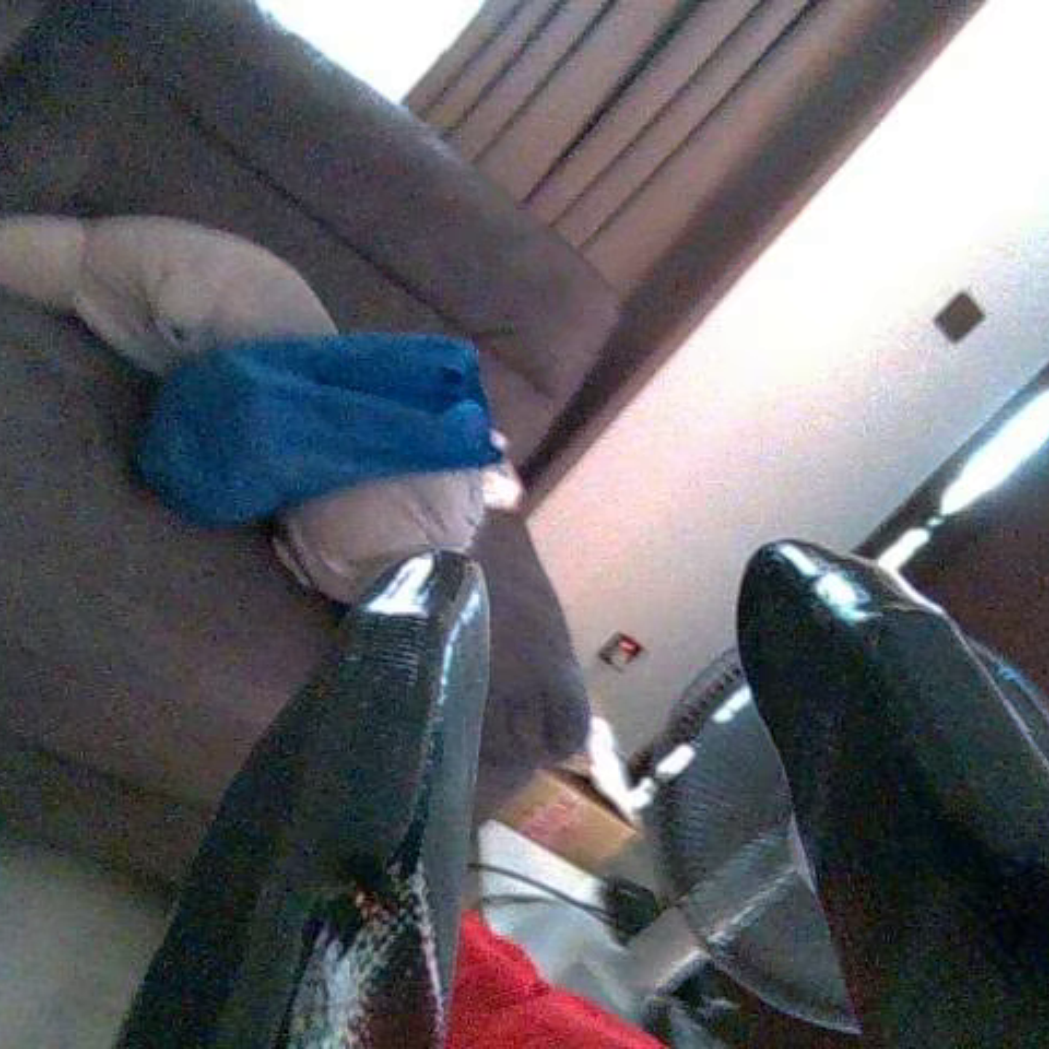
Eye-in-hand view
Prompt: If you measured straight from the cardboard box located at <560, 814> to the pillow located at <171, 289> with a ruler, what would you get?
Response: 77.8cm

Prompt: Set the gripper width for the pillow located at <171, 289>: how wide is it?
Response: 17.7cm

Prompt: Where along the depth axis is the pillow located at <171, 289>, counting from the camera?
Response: 98.9cm

